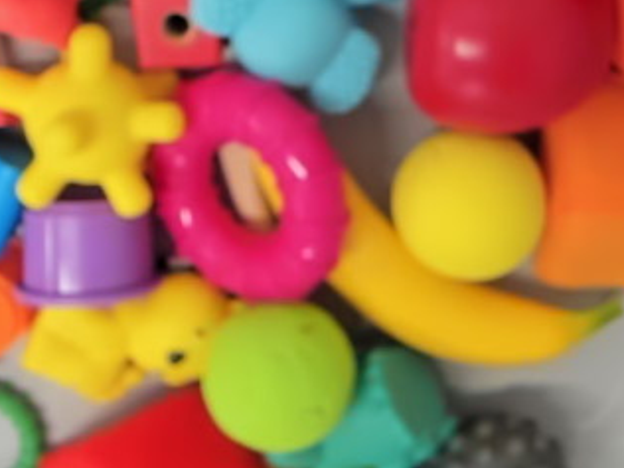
Who's farther from the camera here, the teal toy located at (388, 413) or the red apple located at (510, 32)?
Answer: The teal toy
How far away does the yellow banana located at (437, 299) sit from the point where this was shot?
Answer: 0.411 m
Depth of the yellow ball located at (468, 206) from the viewer?
Answer: 0.376 m
The spot at pixel (551, 409) is less than 0.77 m from camera, true?
Answer: Yes
